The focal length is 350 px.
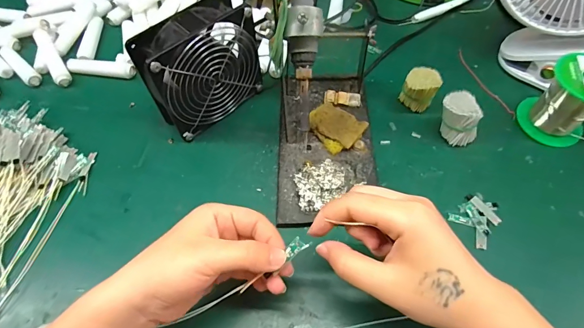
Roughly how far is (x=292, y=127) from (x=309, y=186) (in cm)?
8.0

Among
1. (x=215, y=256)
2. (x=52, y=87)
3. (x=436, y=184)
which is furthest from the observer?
(x=52, y=87)

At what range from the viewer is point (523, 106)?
15.84 inches

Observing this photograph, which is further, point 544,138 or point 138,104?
point 138,104

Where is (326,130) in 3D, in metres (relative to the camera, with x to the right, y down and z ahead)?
(0.037, -0.036, 0.375)

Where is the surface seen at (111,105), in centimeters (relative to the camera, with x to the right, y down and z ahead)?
(-22.6, -7.3, 43.5)

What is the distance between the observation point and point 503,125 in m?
0.39

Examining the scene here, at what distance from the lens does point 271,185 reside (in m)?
0.36

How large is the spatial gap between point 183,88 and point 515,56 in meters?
0.40

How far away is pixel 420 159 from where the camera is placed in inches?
14.77

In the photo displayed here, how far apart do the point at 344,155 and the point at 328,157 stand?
0.02 m

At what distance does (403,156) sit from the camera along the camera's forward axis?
1.244 ft

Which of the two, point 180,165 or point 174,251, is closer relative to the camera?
point 174,251

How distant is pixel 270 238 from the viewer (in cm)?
25.9

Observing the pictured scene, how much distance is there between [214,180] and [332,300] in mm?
172

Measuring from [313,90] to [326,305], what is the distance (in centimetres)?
24.4

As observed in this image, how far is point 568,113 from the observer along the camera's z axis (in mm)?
359

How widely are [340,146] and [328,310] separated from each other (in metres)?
0.16

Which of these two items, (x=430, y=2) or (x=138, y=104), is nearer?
(x=138, y=104)

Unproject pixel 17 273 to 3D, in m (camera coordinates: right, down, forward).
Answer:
(-0.254, 0.102, 0.322)

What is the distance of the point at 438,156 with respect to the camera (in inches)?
14.77

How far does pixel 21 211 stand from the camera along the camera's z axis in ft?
1.13

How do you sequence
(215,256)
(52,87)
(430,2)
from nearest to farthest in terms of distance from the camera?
(215,256) → (52,87) → (430,2)
